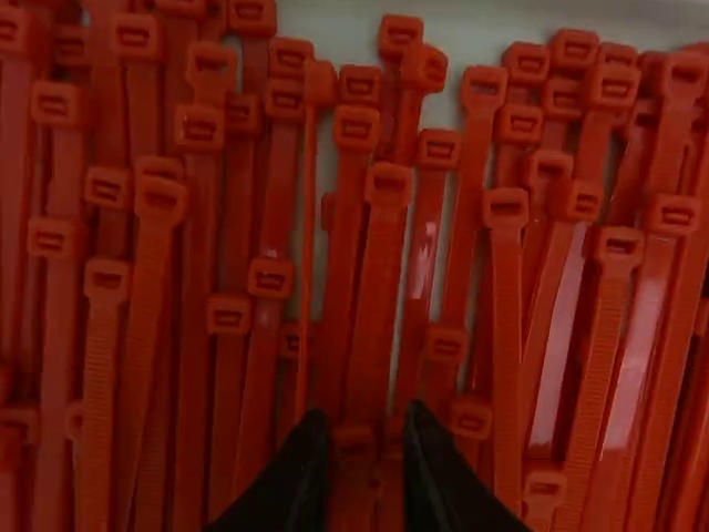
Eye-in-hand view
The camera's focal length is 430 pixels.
1. In the camera image, if the gripper moves a little to the right, is it moving toward or away from the strip?
away from
2. If a hook dragged the strip horizontally until it lined up with the picture's centre, would it move right or left?
right
